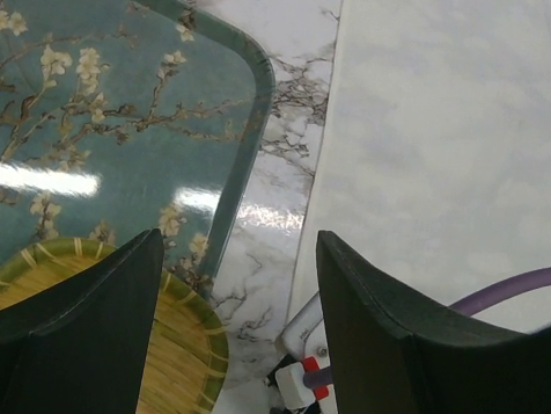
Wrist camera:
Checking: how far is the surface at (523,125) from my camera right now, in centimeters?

50.3 centimeters

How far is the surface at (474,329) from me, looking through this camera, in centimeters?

7.4 centimeters

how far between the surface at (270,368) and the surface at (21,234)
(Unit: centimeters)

21.5 centimeters

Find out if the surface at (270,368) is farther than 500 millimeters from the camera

no

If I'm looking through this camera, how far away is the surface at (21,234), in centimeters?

29.8 centimeters

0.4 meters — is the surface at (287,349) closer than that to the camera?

yes

